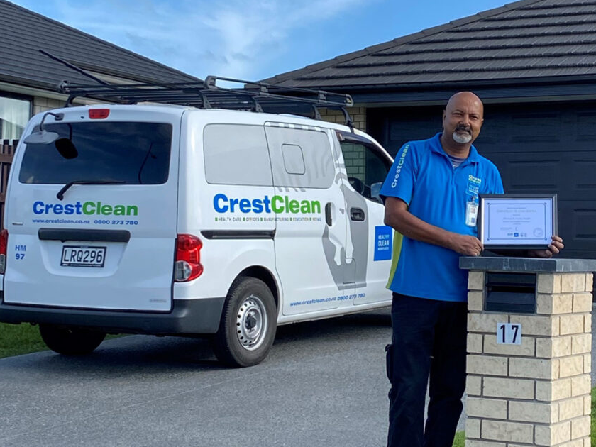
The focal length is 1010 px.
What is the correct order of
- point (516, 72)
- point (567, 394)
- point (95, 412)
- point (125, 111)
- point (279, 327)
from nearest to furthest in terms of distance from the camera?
1. point (567, 394)
2. point (95, 412)
3. point (125, 111)
4. point (279, 327)
5. point (516, 72)

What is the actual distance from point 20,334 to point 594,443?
20.8ft

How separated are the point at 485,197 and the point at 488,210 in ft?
0.19

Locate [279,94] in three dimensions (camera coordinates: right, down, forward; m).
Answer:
(-0.27, -1.86, 14.47)

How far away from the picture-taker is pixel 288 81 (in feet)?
49.5

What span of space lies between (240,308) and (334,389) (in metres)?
1.19

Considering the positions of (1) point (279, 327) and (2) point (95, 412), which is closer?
(2) point (95, 412)

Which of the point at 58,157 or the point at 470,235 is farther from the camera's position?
the point at 58,157

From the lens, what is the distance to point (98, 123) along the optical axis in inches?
318

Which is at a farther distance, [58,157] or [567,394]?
[58,157]

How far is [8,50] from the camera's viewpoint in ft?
59.3

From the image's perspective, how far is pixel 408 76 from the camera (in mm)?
13817

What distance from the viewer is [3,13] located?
70.3 ft

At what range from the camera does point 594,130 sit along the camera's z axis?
41.9 feet

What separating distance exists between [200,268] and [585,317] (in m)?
3.85

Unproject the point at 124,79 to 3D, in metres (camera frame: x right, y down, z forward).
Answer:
(-3.53, -2.94, 20.57)

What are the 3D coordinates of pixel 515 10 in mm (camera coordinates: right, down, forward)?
(3367, -3290, 15632)

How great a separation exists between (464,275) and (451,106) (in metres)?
0.77

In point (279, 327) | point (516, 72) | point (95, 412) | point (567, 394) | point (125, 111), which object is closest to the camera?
point (567, 394)

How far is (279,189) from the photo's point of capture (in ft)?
28.1

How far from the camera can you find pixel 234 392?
7.16 meters

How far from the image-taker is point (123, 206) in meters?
7.76

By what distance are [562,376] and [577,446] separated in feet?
1.18
